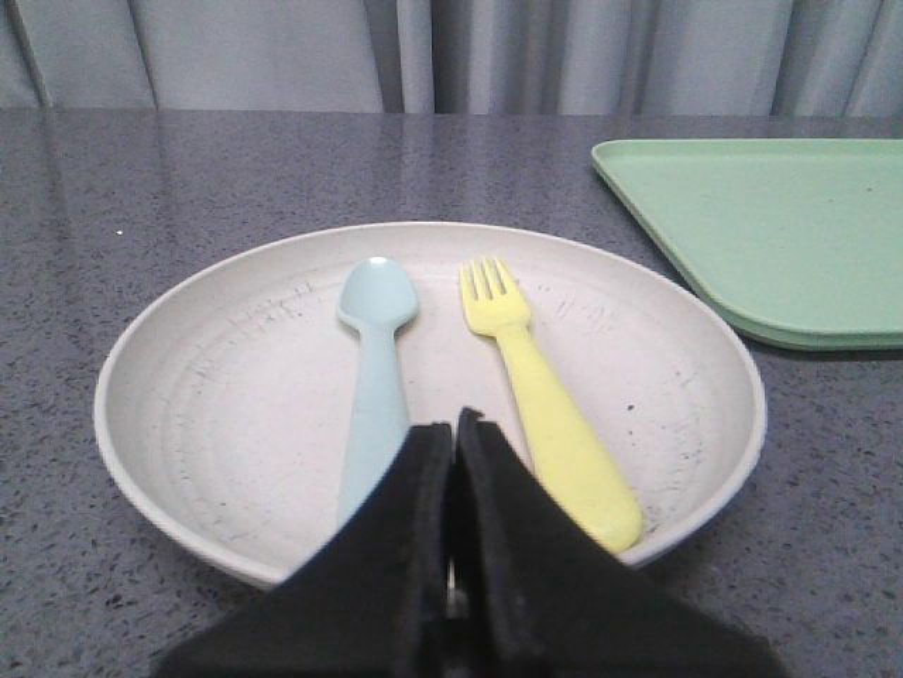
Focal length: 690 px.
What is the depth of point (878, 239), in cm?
36.6
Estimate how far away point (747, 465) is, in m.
0.17
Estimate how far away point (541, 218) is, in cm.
39.8
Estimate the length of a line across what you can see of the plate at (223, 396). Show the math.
True span ≈ 18.9 cm
Edge pixels: (95, 419), (759, 378)
Span in the image = √((759 - 95)² + (419 - 378)²) = 665 px
